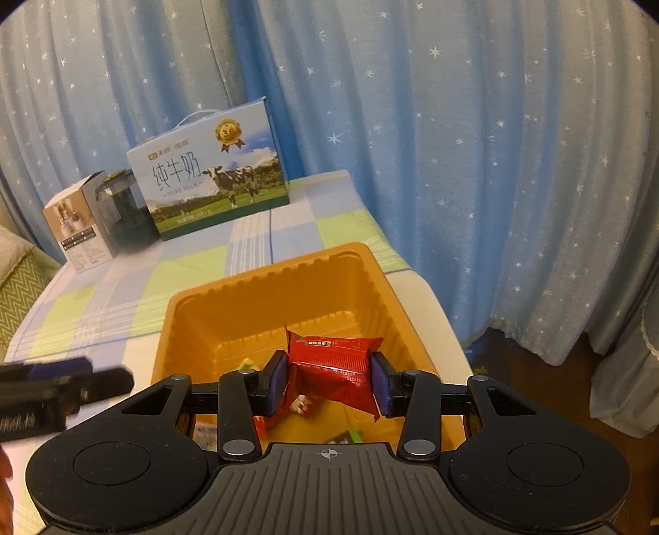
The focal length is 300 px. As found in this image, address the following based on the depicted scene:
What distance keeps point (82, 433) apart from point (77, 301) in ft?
1.969

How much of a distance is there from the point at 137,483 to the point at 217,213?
0.568 meters

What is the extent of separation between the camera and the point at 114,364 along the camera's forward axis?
0.330 metres

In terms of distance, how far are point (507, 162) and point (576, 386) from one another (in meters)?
0.870

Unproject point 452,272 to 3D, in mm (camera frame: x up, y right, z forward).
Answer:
(34, 360, 845)

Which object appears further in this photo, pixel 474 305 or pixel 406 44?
pixel 474 305

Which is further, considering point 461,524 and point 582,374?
point 582,374

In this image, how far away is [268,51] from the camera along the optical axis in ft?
1.796

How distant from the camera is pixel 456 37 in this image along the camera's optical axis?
44.7 cm

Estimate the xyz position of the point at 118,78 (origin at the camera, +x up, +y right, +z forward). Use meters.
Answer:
(0.589, -0.596, 0.581)

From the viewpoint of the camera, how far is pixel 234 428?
2.53 inches

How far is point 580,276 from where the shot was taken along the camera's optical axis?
2.304 feet

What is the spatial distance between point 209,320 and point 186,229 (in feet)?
1.054

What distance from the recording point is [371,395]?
12.3 cm

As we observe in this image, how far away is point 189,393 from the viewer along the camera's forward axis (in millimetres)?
82

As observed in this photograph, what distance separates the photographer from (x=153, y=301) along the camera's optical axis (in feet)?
1.360

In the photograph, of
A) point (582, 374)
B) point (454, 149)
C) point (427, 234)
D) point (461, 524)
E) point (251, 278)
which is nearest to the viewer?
point (461, 524)

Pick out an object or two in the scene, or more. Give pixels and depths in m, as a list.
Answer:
- pure-milk carton [209, 181]: 0.515 m
- red snack packet [333, 362]: 0.134 m
- orange plastic tray [263, 284]: 0.309 m
